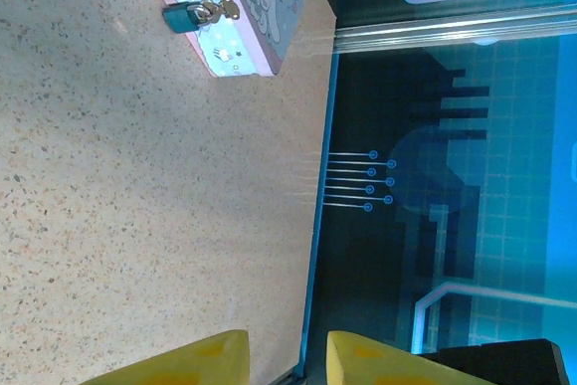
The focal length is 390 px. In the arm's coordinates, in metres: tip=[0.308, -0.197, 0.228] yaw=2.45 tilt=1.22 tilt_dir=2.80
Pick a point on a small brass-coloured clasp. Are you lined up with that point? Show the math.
Small brass-coloured clasp: at (226, 7)
Going straight down, the gripper lands: left of the picture
Error right in the picture: about 0.226 m
Error up in the picture: about 0.168 m
Picture right, in the arm's axes = (cos(yaw), sin(yaw)) = (cos(2.45), sin(2.45)) = (-0.770, 0.638)
Picture up, in the arm's axes = (-sin(yaw), cos(yaw)) = (-0.638, -0.770)
Move = error right * picture right + error up * picture up = 0.226 * (-0.770, 0.638) + 0.168 * (-0.638, -0.770) = (-0.281, 0.015) m
Target = tip + move = (0.308, -0.197) + (-0.281, 0.015) = (0.027, -0.182) m
Length of the move = sqrt((-0.281)^2 + 0.015^2) = 0.281 m
Lined up (within 0.02 m)? 0.281 >= 0.02, so no
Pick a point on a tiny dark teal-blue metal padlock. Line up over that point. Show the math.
Tiny dark teal-blue metal padlock: at (185, 15)
Going straight down, the gripper lands: left of the picture
Error right in the picture: about 0.221 m
Error up in the picture: about 0.165 m
Picture right, in the arm's axes = (cos(yaw), sin(yaw)) = (cos(2.45), sin(2.45)) = (-0.770, 0.638)
Picture up, in the arm's axes = (-sin(yaw), cos(yaw)) = (-0.638, -0.770)
Move = error right * picture right + error up * picture up = 0.221 * (-0.770, 0.638) + 0.165 * (-0.638, -0.770) = (-0.275, 0.014) m
Target = tip + move = (0.308, -0.197) + (-0.275, 0.014) = (0.033, -0.183) m
Length of the move = sqrt((-0.275)^2 + 0.014^2) = 0.275 m
Lined up before moving (within 0.02 m)? 0.275 >= 0.02, so no
